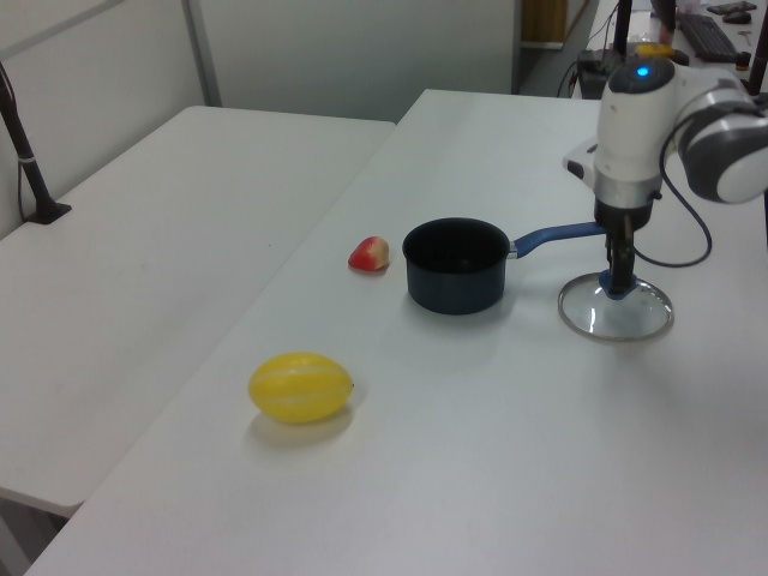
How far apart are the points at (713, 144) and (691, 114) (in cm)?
6.0
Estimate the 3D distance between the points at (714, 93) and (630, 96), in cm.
10.2
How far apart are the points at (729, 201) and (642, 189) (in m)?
0.115
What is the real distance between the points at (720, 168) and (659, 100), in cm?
10.2
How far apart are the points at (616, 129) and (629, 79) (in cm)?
5.7
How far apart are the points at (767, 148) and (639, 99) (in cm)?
14.3
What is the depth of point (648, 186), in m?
0.911
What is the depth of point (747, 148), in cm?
78.0
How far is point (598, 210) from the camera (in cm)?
98.7
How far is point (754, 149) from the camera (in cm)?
77.9
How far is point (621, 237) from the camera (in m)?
0.987
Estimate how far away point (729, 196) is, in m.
0.811
